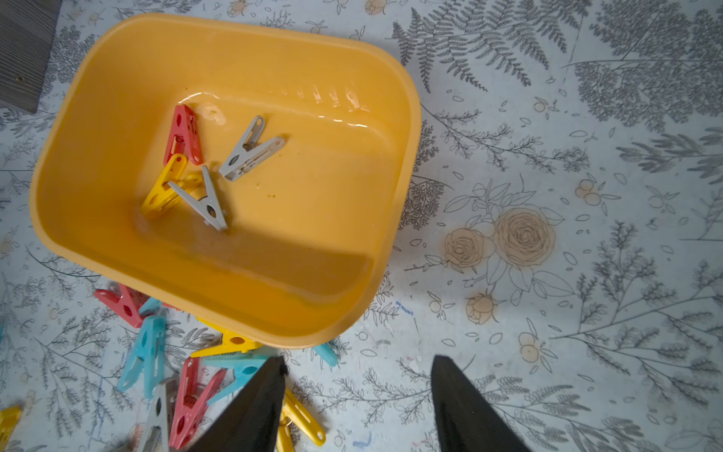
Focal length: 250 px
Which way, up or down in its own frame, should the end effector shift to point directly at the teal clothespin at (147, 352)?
down

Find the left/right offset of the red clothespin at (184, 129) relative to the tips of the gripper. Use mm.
left 153 mm

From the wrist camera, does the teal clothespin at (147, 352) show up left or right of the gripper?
left

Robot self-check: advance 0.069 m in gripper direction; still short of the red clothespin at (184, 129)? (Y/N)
Y

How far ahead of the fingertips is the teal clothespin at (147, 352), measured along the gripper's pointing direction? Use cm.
7.1 cm

